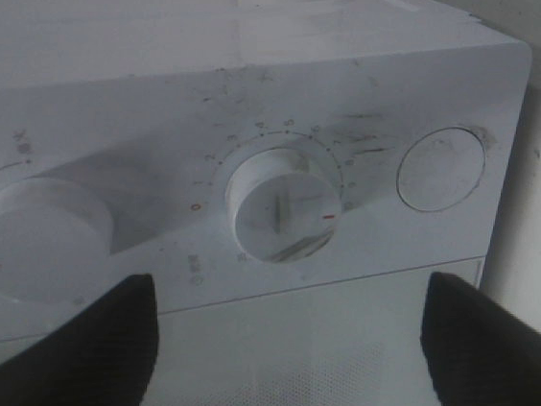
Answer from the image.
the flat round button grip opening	3.5 cm.
